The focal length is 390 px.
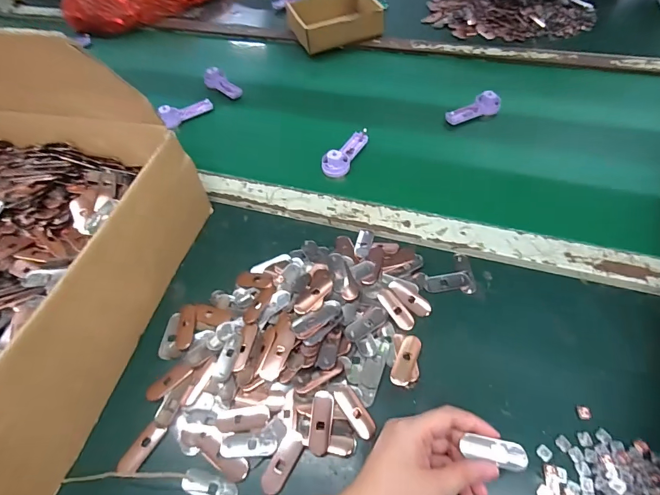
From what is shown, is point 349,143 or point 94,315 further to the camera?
point 349,143

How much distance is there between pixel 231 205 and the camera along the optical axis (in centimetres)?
54.2

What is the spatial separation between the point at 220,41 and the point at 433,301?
0.707 meters

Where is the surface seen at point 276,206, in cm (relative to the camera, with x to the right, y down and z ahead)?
(-7.0, -5.6, 52.9)

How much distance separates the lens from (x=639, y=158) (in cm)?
51.3

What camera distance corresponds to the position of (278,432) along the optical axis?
36.9 cm

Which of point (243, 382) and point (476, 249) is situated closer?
point (243, 382)

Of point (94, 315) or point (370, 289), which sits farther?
point (370, 289)

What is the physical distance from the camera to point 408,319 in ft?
1.363

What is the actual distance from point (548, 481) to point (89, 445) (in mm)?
405

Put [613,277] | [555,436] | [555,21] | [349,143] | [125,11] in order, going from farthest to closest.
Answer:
[125,11] → [555,21] → [349,143] → [613,277] → [555,436]

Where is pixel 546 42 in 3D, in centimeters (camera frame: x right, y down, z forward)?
(41.4, -39.0, 69.7)

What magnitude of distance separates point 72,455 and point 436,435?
0.317 meters

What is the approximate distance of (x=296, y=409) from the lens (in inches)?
14.87

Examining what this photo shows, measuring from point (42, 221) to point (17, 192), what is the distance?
2.28 inches

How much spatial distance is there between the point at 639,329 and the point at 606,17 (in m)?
0.886

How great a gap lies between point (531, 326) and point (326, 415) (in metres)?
0.227

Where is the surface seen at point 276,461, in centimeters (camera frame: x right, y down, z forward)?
(-4.5, 18.6, 35.8)

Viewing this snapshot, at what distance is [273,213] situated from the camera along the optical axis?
0.530 meters

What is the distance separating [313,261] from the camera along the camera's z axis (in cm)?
46.1

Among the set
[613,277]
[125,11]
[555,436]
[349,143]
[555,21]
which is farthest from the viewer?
[125,11]

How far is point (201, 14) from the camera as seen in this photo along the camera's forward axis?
0.910m

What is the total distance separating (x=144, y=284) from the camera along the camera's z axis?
421mm
